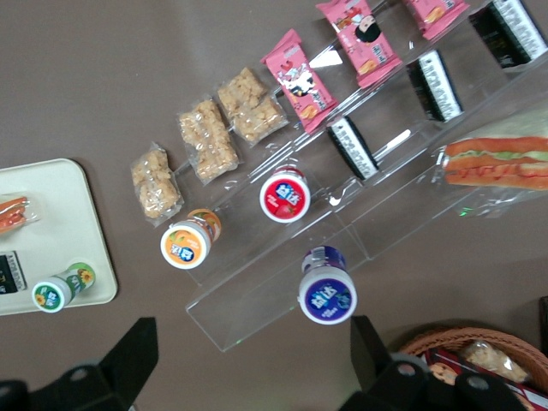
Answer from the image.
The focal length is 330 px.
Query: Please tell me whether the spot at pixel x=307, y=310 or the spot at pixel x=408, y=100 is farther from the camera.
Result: The spot at pixel x=408, y=100 is the more distant one.
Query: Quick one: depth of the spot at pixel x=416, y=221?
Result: Depth: 20.5 in.
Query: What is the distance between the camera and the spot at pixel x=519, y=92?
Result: 18.0 in.
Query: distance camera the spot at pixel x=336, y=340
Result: Depth: 22.9 in.
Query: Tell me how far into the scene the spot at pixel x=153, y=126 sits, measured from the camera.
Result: It's 20.7 in away.
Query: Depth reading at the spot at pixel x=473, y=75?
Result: Estimated at 18.2 in.
